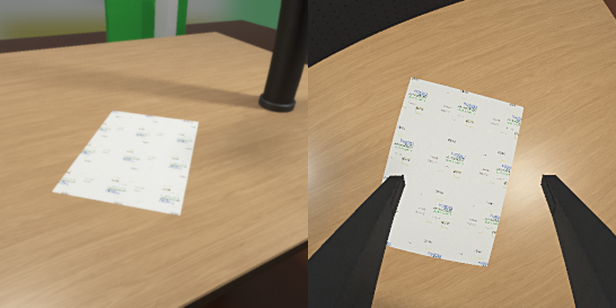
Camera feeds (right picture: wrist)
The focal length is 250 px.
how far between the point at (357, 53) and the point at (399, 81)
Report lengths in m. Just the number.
0.106
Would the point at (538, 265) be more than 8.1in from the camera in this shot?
yes
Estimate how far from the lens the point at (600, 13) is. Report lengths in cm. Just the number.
47.0
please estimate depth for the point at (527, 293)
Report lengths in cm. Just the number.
42.2
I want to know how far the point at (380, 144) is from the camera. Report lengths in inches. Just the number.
16.1
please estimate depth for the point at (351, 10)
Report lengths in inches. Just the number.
22.2
